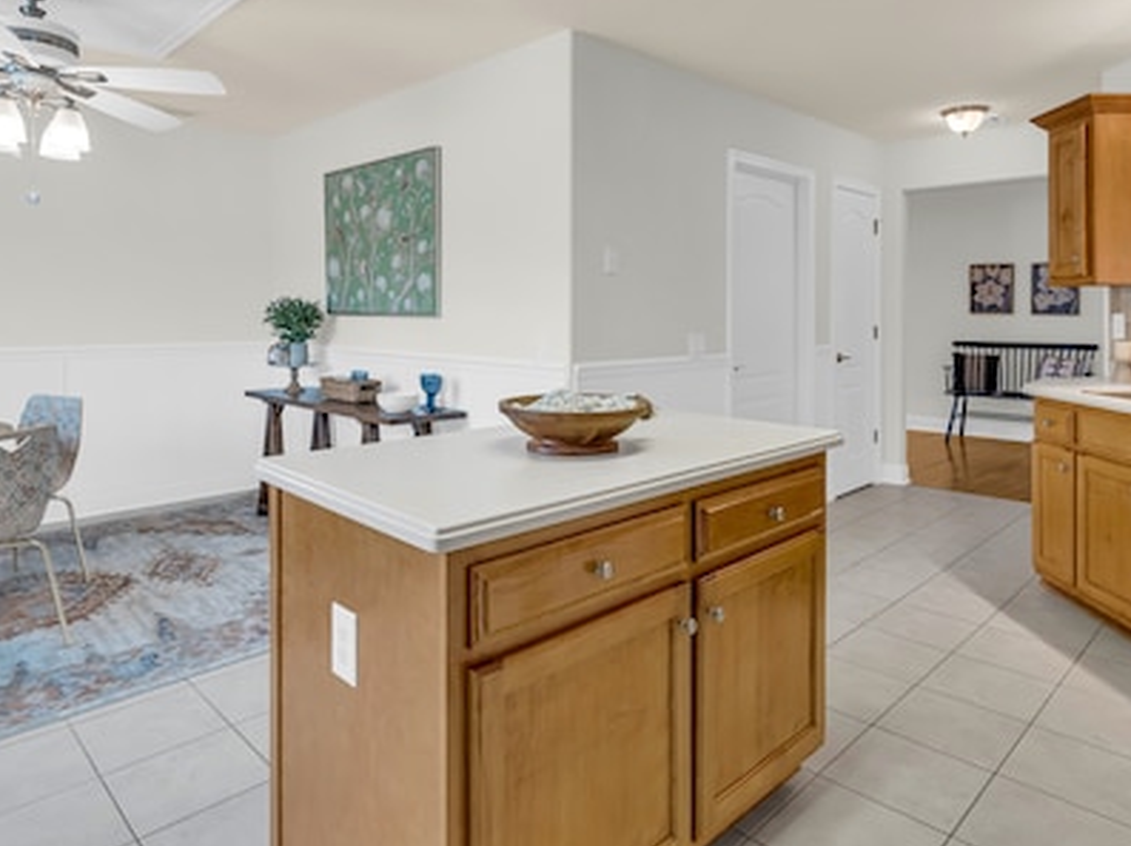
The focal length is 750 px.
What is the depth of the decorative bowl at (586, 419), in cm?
167.4
